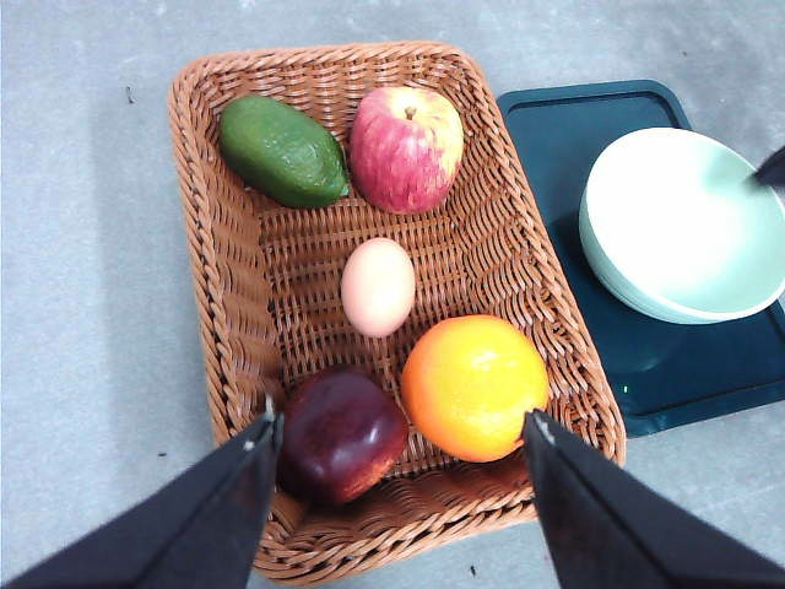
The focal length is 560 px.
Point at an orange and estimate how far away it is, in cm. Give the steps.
Location: (475, 374)
Edges: (437, 444), (512, 325)
Span in the image = √((512 - 437)² + (444 - 325)²) = 141 px
Physical span ≈ 7.3 cm
Depth = focal length · physical span / span in the image = 560 · 7.3 / 141 = 29.0 cm
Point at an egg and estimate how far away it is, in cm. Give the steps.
Location: (377, 281)
Edges: (378, 238), (378, 336)
Span in the image = 336 - 238 = 98 px
Physical span ≈ 5.8 cm
Depth = focal length · physical span / span in the image = 560 · 5.8 / 98 = 33.1 cm
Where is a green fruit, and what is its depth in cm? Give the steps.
Location: (279, 150)
Edges: (221, 116), (347, 190)
Span in the image = √((347 - 221)² + (190 - 116)²) = 146 px
Physical span ≈ 8.4 cm
Depth = focal length · physical span / span in the image = 560 · 8.4 / 146 = 32.2 cm
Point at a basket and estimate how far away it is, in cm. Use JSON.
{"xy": [268, 260], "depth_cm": 35.0}
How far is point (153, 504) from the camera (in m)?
0.09
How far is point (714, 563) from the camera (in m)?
0.07
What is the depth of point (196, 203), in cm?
30.0
